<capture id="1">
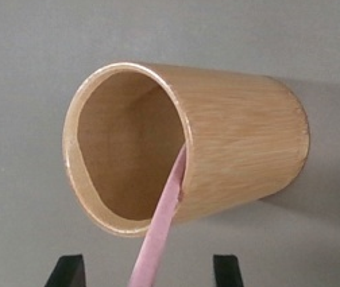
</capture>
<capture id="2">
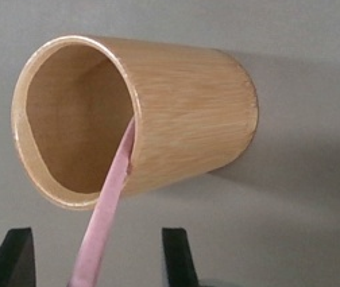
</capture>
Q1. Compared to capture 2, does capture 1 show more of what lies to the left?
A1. yes

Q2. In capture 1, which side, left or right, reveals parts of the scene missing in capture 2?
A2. left

